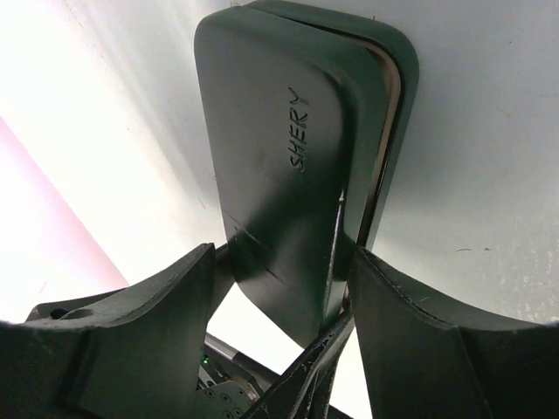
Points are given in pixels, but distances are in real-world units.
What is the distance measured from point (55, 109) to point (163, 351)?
1.165 feet

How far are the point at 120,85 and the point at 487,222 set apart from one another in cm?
22.6

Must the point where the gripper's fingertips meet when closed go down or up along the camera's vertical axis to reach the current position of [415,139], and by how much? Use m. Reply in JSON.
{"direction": "up", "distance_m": 0.041}

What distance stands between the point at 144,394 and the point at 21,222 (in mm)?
676

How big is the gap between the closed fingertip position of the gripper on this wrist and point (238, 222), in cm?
2.6

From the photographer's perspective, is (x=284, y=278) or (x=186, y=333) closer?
(x=186, y=333)

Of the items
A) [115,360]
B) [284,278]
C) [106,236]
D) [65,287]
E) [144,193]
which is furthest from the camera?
[65,287]

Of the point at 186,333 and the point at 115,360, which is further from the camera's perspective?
the point at 186,333

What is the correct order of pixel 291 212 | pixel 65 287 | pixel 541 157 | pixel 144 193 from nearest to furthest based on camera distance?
1. pixel 541 157
2. pixel 291 212
3. pixel 144 193
4. pixel 65 287

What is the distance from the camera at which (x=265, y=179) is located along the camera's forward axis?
0.406 ft

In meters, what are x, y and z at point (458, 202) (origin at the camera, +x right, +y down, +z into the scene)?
(0.061, -0.003, 0.118)

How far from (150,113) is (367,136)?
17.5 centimetres

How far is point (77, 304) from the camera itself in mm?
157

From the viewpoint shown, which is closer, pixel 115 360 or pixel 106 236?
pixel 115 360

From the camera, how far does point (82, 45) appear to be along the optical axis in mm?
227

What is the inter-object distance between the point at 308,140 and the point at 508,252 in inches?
3.19

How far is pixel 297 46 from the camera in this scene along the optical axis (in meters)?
0.085

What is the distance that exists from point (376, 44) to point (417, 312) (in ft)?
0.223

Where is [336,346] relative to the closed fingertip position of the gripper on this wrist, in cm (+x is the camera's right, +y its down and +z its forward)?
(2.8, 5.0, 2.0)

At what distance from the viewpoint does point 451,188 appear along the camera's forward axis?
0.116 m

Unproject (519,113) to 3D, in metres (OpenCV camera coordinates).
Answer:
(0.063, -0.027, 0.091)

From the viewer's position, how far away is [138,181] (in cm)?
30.6

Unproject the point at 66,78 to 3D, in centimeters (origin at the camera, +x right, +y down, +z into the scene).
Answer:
(-17.9, -11.0, 27.9)

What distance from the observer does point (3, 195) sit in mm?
574

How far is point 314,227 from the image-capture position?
0.116 meters

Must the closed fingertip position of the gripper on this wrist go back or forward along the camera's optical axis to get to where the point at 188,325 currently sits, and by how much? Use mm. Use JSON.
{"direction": "back", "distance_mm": 42}

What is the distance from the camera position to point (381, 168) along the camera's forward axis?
11.1cm
